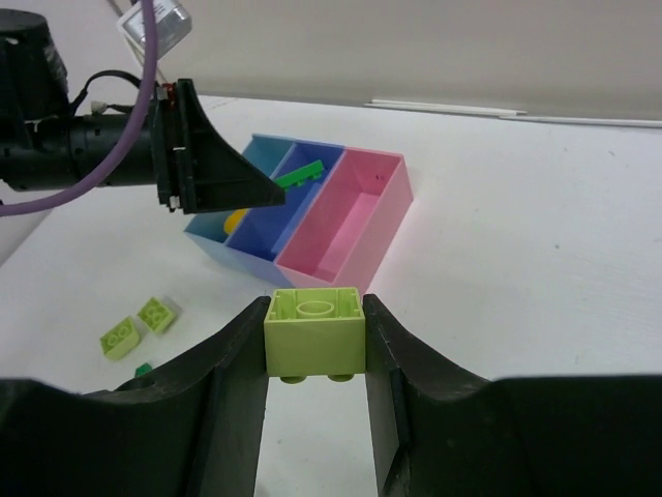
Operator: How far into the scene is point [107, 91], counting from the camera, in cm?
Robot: 81.6 cm
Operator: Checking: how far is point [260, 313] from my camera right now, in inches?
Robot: 4.9 in
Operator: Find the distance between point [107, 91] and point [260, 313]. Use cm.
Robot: 88.5 cm
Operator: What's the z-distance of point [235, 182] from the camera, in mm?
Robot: 333 mm
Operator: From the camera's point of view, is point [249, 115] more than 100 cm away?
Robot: No
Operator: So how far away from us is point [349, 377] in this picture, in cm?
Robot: 13.0 cm
